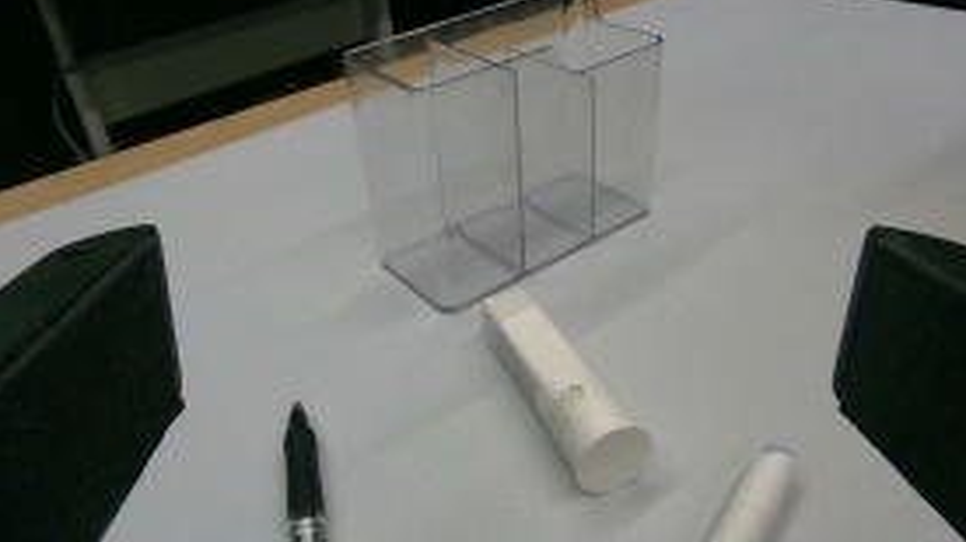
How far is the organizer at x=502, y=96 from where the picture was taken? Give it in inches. 11.4
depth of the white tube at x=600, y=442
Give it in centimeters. 23.1
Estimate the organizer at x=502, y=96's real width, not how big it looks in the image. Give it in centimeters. 13.5
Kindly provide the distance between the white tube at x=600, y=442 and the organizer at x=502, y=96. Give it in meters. 0.137
